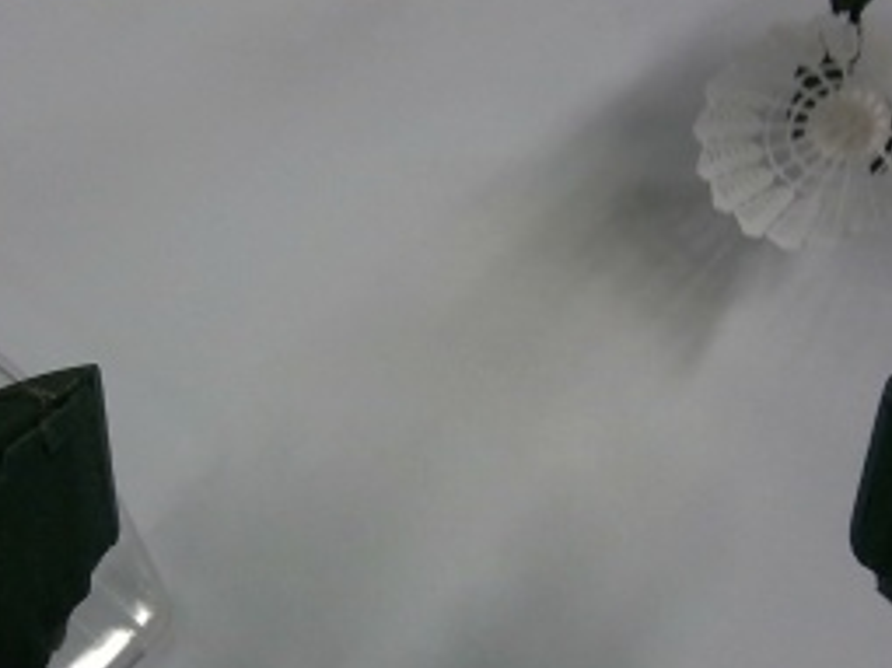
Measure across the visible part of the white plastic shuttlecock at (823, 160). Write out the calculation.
Real size ≈ 6.4 cm
Endpoints: (790, 29), (842, 236)
Size in the image = √((842 - 790)² + (236 - 29)²) = 213 px
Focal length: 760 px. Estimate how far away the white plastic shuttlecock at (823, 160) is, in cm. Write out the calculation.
Depth = focal length × real size / size in the image = 760 × 6.4 / 213 = 22.8 cm
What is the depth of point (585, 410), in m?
0.250
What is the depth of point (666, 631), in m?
0.206
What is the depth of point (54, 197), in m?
0.292
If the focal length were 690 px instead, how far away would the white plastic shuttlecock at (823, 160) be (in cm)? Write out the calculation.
Depth = focal length × real size / size in the image = 690 × 6.4 / 213 = 20.7 cm
